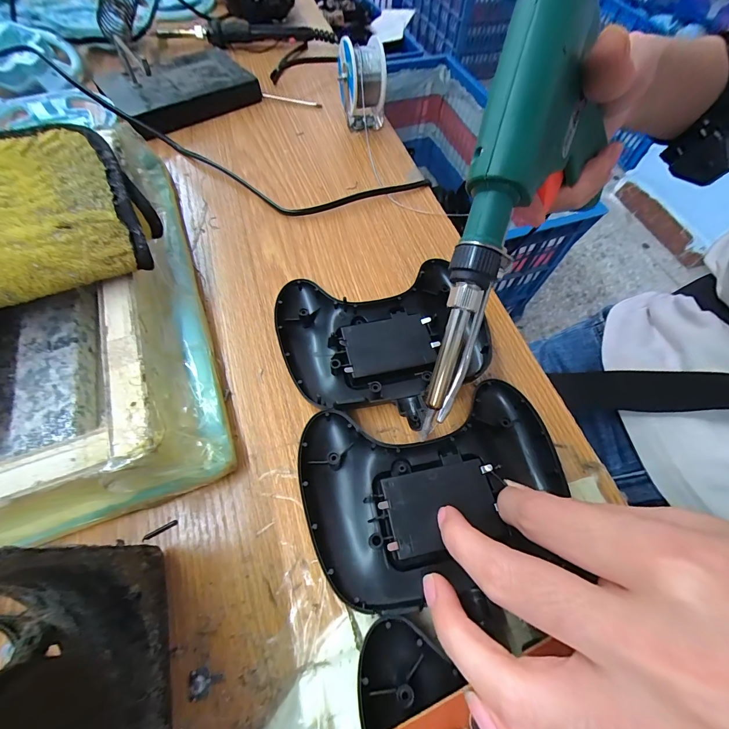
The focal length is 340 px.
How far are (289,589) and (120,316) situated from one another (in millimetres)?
155

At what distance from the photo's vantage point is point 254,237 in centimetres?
25.9

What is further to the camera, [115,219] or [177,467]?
[115,219]

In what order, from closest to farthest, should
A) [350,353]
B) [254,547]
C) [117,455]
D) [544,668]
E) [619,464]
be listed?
[544,668]
[117,455]
[254,547]
[350,353]
[619,464]

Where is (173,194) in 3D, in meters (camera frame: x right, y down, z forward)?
(-0.148, -0.132, 0.266)

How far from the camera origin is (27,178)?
0.654 feet

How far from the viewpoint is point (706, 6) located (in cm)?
130.9

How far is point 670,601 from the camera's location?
80 millimetres

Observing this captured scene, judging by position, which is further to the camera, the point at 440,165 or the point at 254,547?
the point at 440,165

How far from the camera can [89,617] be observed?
13.1 centimetres

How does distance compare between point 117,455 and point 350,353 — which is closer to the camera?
point 117,455

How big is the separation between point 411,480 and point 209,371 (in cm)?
12.5

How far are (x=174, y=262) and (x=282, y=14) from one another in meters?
0.44

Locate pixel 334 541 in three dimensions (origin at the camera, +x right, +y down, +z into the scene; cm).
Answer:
(-1.4, 8.3, 16.0)

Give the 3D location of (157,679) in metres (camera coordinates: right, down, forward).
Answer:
(-0.083, 0.126, 0.137)

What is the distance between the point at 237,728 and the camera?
0.13 meters

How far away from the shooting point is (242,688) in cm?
13.9

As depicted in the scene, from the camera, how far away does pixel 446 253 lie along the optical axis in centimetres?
25.9

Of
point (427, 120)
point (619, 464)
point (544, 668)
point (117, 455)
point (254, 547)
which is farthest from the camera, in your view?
point (427, 120)

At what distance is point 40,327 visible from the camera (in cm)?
18.5

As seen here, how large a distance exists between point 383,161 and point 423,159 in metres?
1.27

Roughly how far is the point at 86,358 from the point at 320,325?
0.13 meters

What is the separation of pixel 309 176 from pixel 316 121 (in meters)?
0.09
